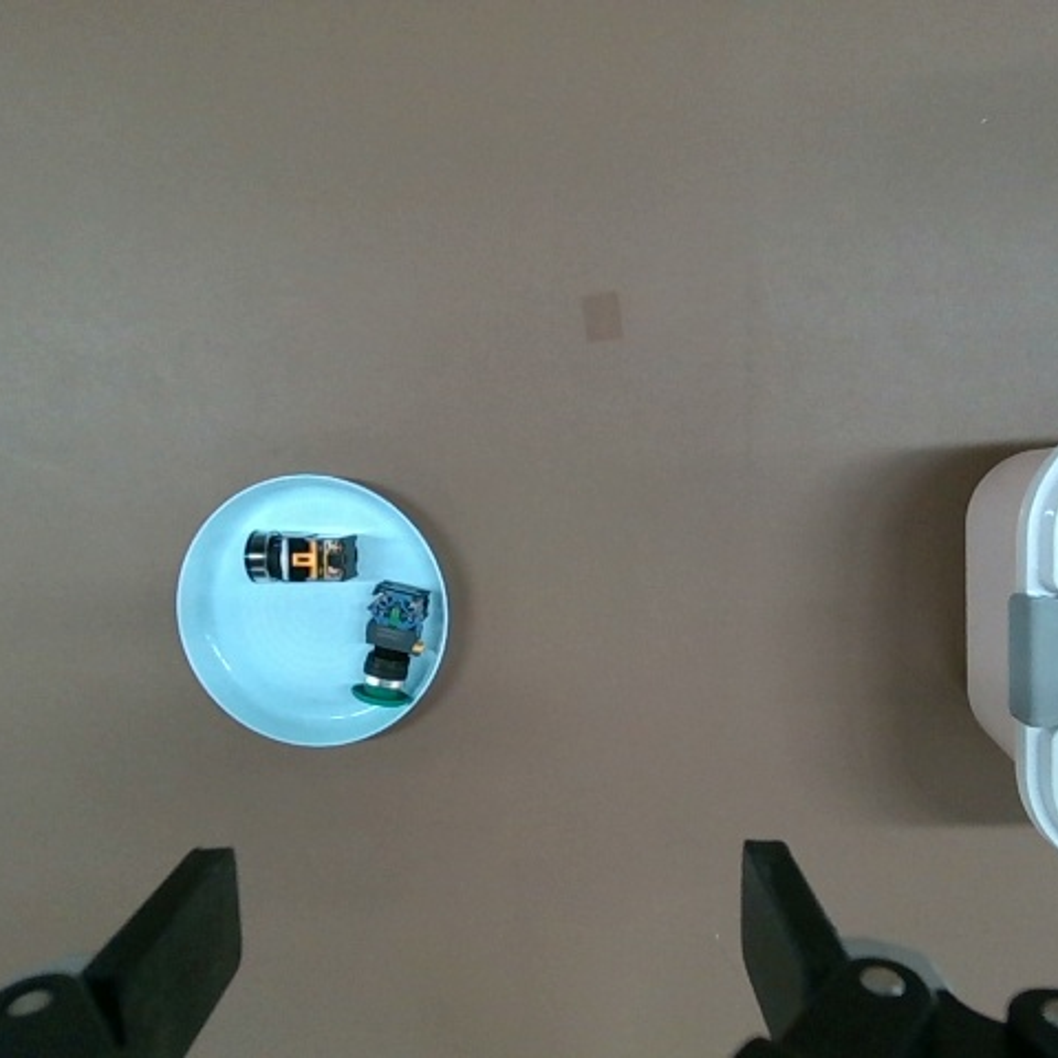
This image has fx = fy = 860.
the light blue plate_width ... 18cm.
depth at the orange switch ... 55cm.
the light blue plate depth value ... 59cm.
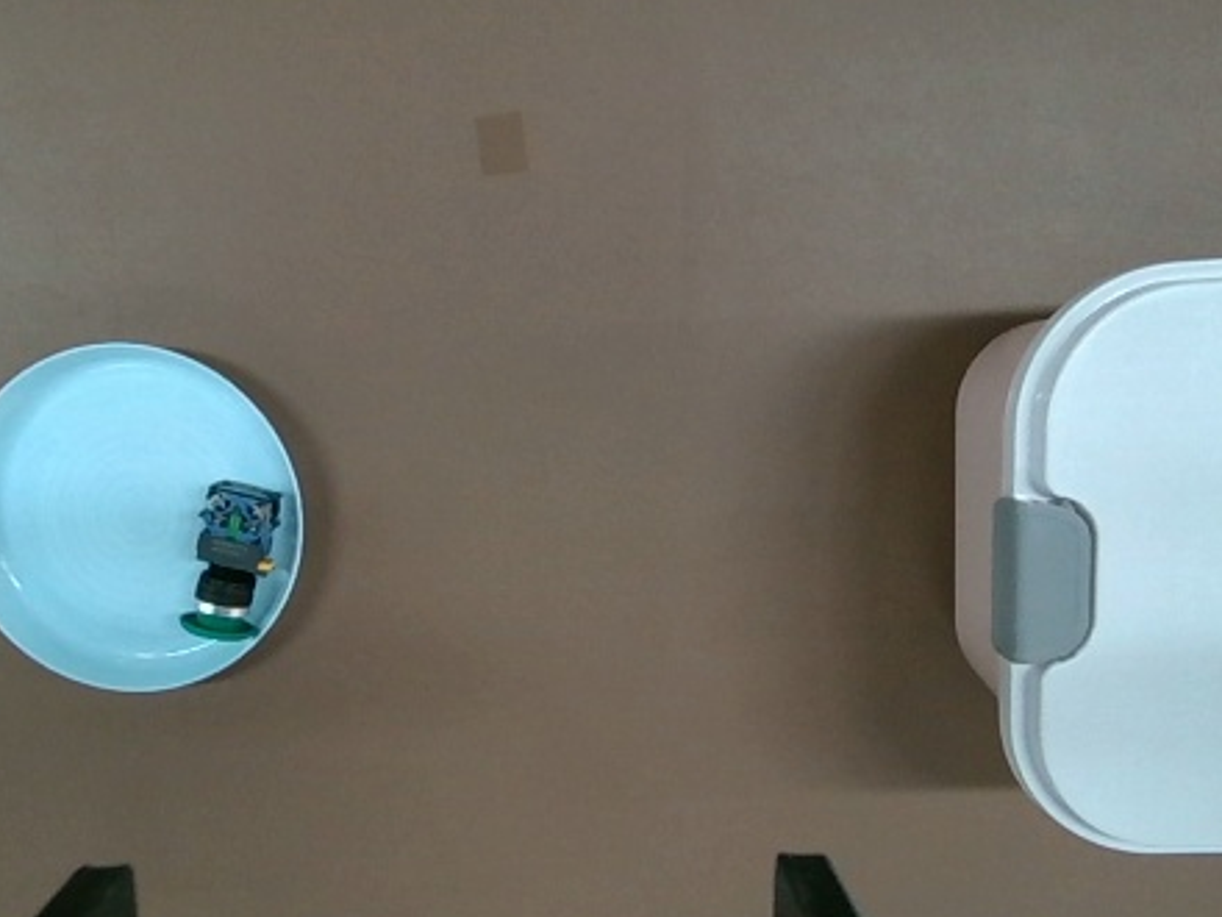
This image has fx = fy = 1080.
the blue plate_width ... 19cm.
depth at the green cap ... 55cm.
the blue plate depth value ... 57cm.
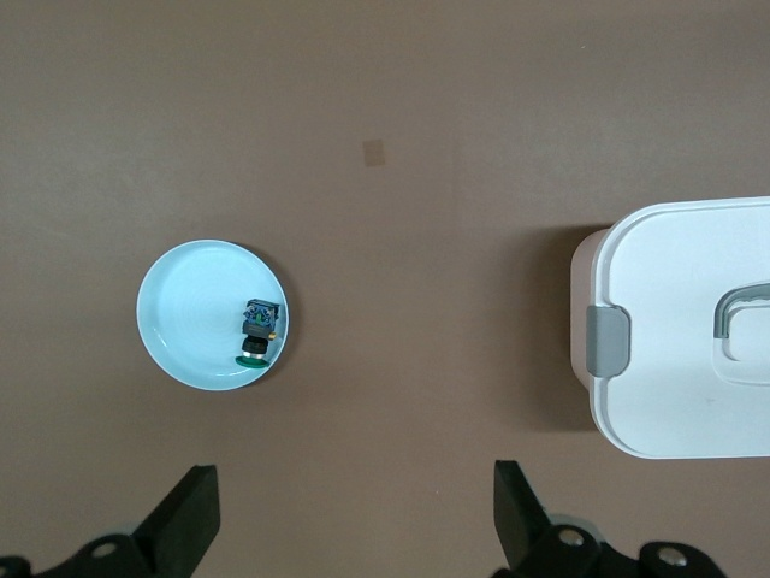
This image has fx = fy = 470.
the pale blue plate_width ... 18cm.
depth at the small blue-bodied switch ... 55cm.
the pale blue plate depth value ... 57cm.
